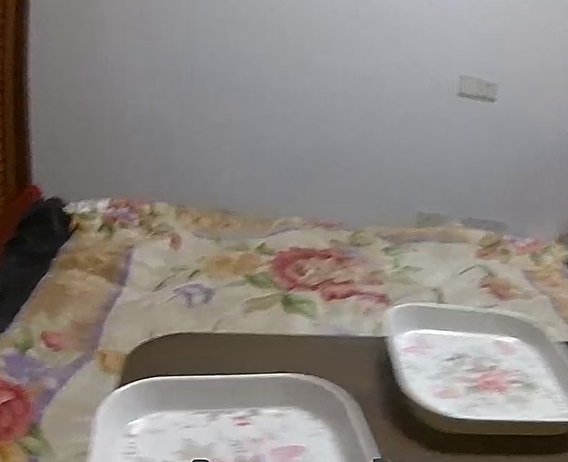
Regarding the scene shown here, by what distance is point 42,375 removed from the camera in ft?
2.28

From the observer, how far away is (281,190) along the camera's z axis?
7.159 feet

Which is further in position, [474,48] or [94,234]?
[474,48]

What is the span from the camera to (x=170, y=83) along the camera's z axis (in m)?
2.02

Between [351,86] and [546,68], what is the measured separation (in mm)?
852

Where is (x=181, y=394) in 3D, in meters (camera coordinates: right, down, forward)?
(-0.061, 0.095, 0.304)

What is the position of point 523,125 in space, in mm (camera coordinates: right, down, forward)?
(1004, -492, 2131)

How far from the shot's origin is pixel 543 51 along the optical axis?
202.8cm

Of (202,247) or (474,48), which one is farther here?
(474,48)

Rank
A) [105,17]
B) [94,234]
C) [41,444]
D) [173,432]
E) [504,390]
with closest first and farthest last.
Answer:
1. [173,432]
2. [504,390]
3. [41,444]
4. [94,234]
5. [105,17]

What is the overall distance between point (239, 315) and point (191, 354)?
0.60 m

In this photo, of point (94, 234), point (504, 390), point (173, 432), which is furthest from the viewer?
point (94, 234)

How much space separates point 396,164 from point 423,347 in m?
1.85

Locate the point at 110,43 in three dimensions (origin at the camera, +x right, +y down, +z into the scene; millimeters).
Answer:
(-661, -756, 1947)

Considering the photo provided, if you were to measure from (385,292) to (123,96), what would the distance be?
4.580ft

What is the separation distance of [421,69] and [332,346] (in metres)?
1.88

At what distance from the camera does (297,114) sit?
6.860 ft

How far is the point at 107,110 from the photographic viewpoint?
203.3cm

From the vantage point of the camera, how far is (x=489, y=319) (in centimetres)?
42.1

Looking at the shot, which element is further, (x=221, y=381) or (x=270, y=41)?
(x=270, y=41)

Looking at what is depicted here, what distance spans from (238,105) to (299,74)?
261mm

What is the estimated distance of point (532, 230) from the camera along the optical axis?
228.1cm

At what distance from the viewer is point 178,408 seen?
301mm
